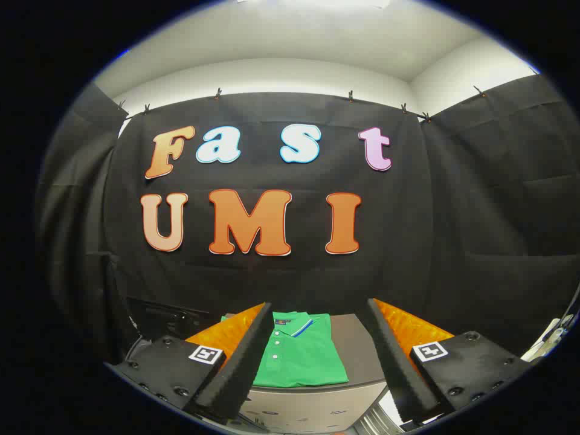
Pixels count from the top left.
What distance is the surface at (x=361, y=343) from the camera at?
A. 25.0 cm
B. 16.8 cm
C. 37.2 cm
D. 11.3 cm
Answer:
C
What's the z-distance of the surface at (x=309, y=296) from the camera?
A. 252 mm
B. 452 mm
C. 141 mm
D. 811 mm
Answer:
D
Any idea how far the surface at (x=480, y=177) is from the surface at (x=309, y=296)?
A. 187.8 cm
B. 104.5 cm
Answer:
B
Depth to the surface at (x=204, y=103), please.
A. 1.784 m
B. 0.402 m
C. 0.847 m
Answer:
C
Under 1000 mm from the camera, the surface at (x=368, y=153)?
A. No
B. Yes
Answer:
B
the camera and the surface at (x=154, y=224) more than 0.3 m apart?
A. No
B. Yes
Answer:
B
